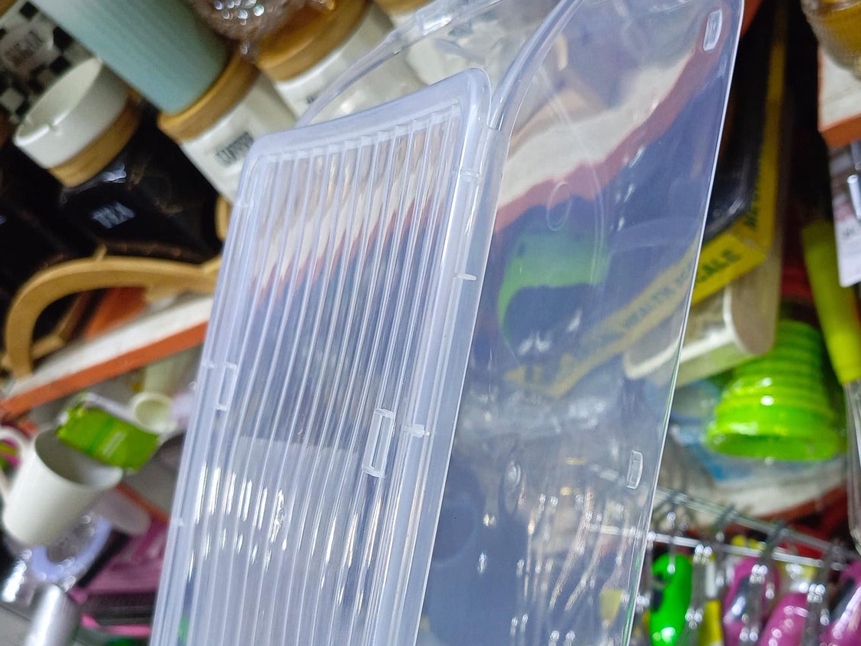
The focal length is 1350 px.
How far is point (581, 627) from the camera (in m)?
0.641
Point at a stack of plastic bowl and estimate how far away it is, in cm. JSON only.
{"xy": [782, 402], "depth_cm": 87.6}
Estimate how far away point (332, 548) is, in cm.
57.0
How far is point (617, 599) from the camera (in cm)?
63.9
